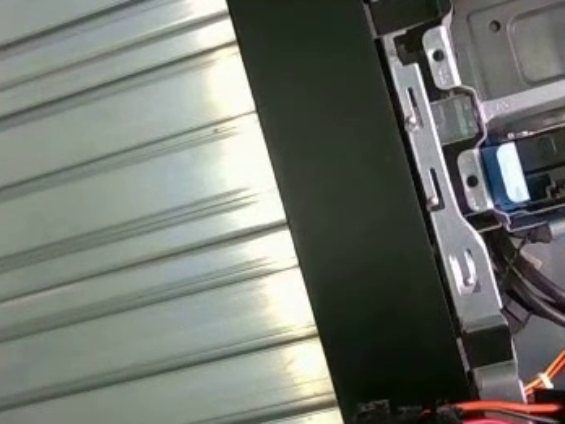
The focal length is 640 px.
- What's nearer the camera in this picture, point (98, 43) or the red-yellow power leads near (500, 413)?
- The red-yellow power leads near (500, 413).
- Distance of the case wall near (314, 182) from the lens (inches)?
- 6.7 in.
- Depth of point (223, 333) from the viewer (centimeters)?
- 36.6 cm.
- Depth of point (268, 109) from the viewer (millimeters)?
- 170 mm.
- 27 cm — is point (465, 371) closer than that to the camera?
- Yes.
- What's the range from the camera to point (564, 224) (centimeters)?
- 17.9 cm.
